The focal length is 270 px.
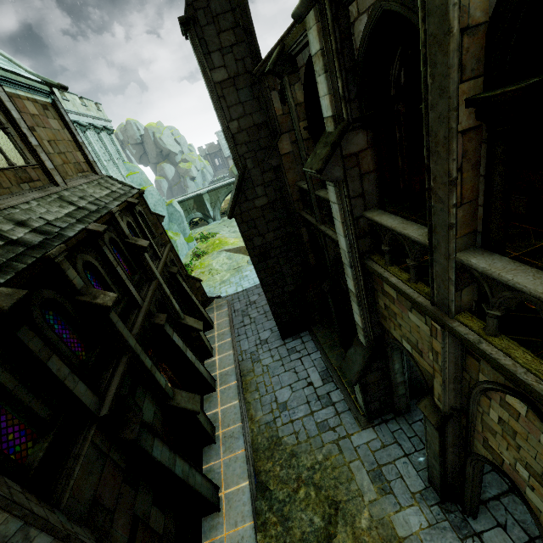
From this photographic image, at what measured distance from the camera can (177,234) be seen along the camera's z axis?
1154 inches

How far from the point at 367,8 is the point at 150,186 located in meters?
27.6

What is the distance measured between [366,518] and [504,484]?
400 cm

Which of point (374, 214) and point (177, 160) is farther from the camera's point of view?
point (177, 160)

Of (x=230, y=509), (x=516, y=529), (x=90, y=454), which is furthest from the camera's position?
(x=230, y=509)

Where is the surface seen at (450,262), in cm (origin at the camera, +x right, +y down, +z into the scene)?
(270, -13, 410)

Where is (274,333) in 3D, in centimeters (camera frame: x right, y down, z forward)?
(17, 367, 1596)

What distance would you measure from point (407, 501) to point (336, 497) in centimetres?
207

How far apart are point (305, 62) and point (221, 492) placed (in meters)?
13.6

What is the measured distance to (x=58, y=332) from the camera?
404 inches

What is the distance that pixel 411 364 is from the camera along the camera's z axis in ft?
31.0

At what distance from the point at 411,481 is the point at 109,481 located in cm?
840

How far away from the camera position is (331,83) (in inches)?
211

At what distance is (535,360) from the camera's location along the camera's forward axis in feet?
11.8

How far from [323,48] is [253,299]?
16.1 metres

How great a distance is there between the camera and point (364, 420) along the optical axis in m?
10.1

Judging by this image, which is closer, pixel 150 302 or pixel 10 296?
pixel 10 296

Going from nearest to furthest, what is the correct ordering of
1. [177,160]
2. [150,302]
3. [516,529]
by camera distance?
[516,529]
[150,302]
[177,160]

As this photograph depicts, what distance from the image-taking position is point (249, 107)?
33.5 feet

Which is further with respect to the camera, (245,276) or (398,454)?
(245,276)

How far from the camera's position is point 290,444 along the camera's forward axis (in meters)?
10.4

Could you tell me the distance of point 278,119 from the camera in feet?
34.3

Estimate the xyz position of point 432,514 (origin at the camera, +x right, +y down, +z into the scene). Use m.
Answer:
(4.48, 6.77, 7.56)
